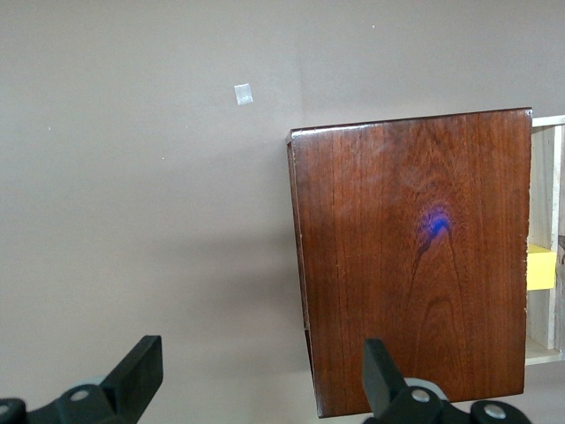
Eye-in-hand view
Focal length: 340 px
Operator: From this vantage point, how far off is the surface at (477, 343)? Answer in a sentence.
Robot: In this image, the depth of the surface at (477, 343) is roughly 40.0 cm.
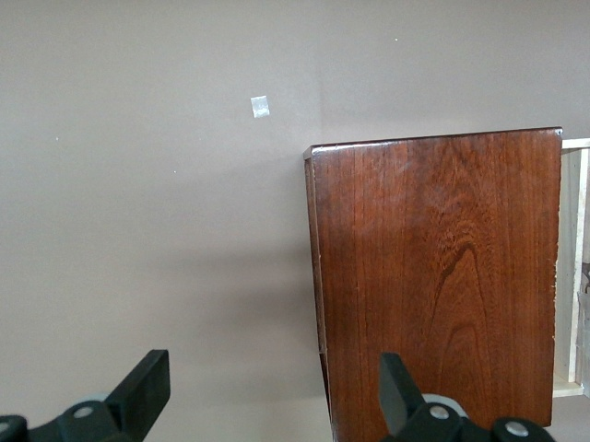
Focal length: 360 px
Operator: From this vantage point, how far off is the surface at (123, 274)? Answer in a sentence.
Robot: In this image, the depth of the surface at (123, 274) is roughly 57.7 cm.
